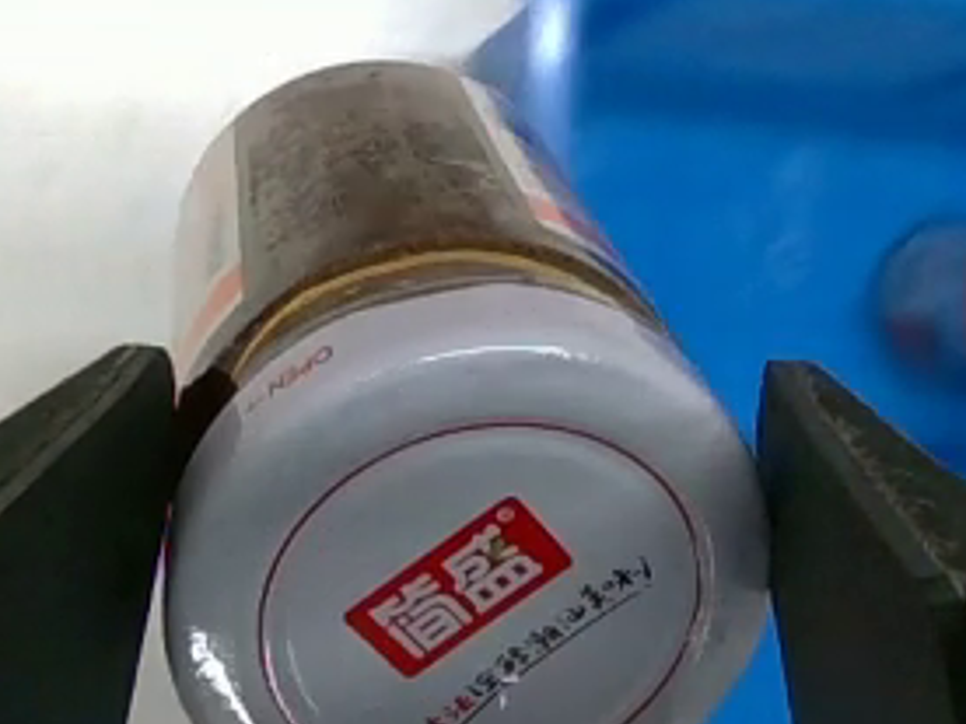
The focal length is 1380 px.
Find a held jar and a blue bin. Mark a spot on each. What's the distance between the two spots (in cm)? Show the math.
Held jar: at (467, 606), depth ≈ 12.9 cm
Blue bin: at (824, 64), depth ≈ 43.8 cm
Difference across the image ≈ 13.6 cm
Depth difference = 43.8 − 12.9 = 30.9 cm
Total distance = √(difference across the image² + depth difference²) = √(13.6² + 30.9²) = 33.8 cm
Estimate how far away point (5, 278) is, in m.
0.400
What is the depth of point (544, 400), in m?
0.123
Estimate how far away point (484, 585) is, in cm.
12.9
